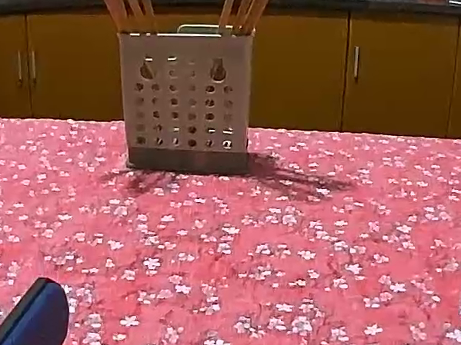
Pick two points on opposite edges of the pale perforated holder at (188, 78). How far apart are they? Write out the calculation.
True size ≈ 13.0 cm
Opposite edges: (122, 96), (249, 100)
Size in pixels = √((249 - 122)² + (100 - 96)²) = 127 px
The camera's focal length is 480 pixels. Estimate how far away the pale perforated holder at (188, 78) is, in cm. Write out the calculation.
Distance from the camera = focal length × true size / size in pixels = 480 × 13.0 / 127 = 49.1 cm
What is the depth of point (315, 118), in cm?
170.1
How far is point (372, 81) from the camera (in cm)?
166.2
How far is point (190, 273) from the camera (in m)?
0.33
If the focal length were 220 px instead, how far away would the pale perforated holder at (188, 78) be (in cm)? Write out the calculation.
Distance from the camera = focal length × true size / size in pixels = 220 × 13.0 / 127 = 22.5 cm
